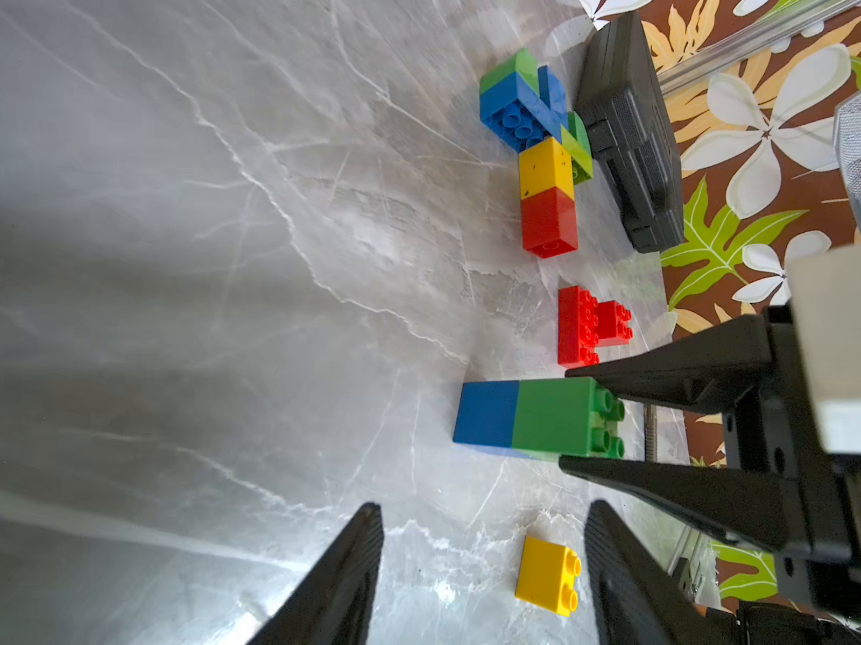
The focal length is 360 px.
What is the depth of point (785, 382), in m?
0.12
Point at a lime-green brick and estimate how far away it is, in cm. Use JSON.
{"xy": [520, 63], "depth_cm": 25.0}
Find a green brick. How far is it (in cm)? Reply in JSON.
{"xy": [570, 413], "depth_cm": 15.8}
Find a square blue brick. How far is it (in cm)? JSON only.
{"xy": [552, 92], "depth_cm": 28.7}
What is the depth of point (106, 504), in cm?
9.4
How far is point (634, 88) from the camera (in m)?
0.37
